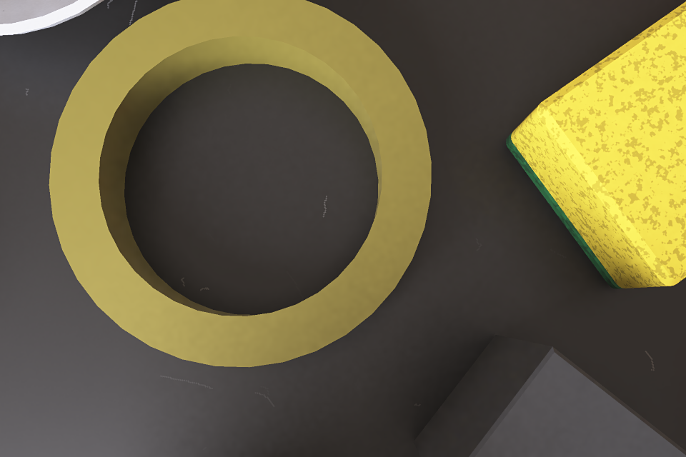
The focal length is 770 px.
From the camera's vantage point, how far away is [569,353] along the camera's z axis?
22.5cm

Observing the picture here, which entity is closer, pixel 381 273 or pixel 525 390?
pixel 525 390

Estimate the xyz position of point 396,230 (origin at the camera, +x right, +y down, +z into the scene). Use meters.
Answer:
(0.014, 0.000, 0.205)

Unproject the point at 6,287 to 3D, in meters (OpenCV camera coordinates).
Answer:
(-0.100, 0.017, 0.228)

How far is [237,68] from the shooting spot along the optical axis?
0.768ft

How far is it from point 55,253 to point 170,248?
0.112ft

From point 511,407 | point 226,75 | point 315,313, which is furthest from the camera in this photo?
point 226,75

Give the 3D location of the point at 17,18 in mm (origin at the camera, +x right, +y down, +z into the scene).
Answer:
(-92, -59, 217)

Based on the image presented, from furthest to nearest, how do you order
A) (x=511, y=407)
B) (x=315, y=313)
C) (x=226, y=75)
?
(x=226, y=75)
(x=315, y=313)
(x=511, y=407)

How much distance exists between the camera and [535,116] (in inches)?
7.68

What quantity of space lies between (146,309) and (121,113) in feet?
0.179

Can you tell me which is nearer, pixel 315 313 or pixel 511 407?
pixel 511 407

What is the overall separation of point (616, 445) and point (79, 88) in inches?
6.31

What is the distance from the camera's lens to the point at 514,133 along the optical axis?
0.219 meters

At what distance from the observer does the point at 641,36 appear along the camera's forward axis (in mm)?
194

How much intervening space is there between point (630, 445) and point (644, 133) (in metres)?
0.076

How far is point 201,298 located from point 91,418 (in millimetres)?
47

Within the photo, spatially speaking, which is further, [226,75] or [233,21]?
[226,75]

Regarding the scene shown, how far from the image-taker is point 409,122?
0.208m

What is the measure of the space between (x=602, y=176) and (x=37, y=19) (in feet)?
0.494

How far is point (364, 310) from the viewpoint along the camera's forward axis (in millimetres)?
203

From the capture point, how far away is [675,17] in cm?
19.3

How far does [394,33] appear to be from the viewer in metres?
0.235
